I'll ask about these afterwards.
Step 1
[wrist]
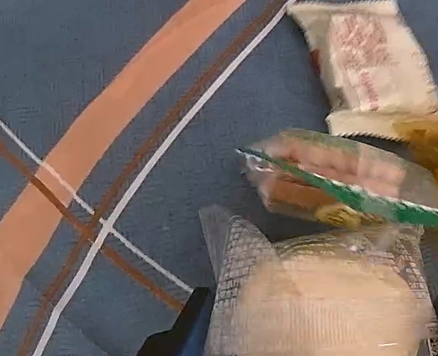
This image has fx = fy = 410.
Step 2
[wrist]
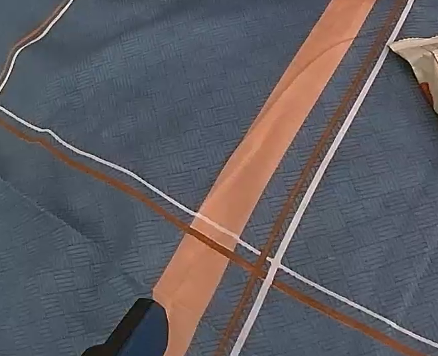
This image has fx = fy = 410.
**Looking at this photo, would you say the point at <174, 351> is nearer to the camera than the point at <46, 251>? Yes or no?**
Yes.

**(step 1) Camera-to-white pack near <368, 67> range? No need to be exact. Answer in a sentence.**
The white pack near <368, 67> appears at a camera distance of 17 cm.

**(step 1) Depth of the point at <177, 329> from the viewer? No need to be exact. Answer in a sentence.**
In camera coordinates, the point at <177, 329> has a depth of 9 cm.

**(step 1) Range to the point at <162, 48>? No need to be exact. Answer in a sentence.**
The photo places the point at <162, 48> at a depth of 19 cm.

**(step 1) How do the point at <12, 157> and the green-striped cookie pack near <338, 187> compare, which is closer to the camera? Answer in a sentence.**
Between the point at <12, 157> and the green-striped cookie pack near <338, 187>, the one more in the foreground is the green-striped cookie pack near <338, 187>.

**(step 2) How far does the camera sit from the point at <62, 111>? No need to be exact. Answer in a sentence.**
The range from the camera to the point at <62, 111> is 24 cm.

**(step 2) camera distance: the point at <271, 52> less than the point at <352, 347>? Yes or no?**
No.

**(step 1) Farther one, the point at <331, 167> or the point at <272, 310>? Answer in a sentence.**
Between the point at <331, 167> and the point at <272, 310>, the one lying at greater depth is the point at <331, 167>.

